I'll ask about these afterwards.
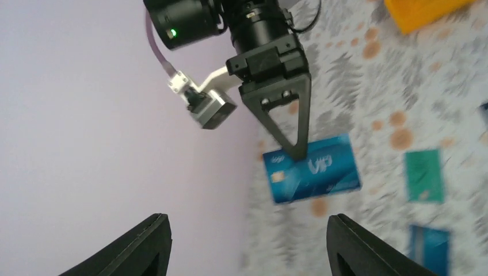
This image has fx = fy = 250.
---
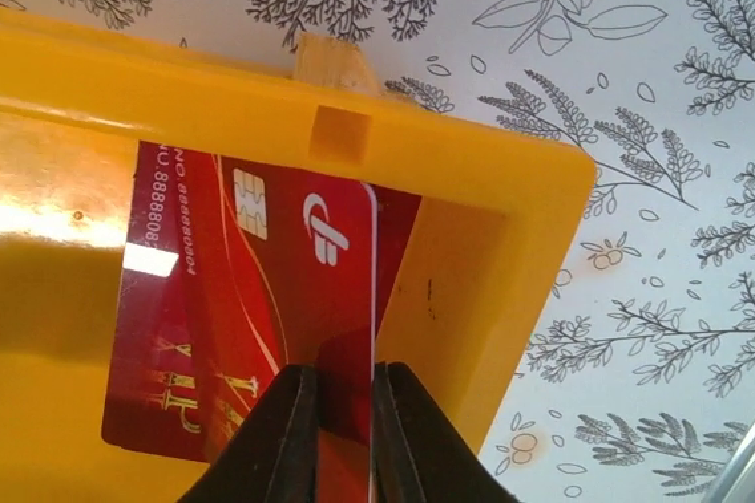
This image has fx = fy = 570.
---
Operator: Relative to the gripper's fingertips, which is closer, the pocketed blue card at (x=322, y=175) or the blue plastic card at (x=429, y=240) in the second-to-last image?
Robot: the pocketed blue card
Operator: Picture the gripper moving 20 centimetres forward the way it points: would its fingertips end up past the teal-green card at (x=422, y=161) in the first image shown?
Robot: no
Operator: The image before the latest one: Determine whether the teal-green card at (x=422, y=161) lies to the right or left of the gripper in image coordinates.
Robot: right
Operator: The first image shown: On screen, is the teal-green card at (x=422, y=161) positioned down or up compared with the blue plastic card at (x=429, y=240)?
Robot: up
